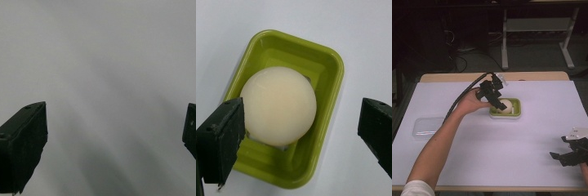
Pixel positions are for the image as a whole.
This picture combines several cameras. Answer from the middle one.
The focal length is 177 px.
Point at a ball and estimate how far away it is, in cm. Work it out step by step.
Pixel: (278, 106)
Opposite edges: (273, 67), (285, 146)
Span in the image = sqrt((285 - 273)^2 + (146 - 67)^2) = 80 px
True span ≈ 6.7 cm
Depth = focal length * true span / span in the image = 177 * 6.7 / 80 = 14.8 cm
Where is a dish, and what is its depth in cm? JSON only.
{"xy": [326, 69], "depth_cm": 17.9}
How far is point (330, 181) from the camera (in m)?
0.170
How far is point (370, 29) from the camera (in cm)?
21.2
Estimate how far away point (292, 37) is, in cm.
16.9
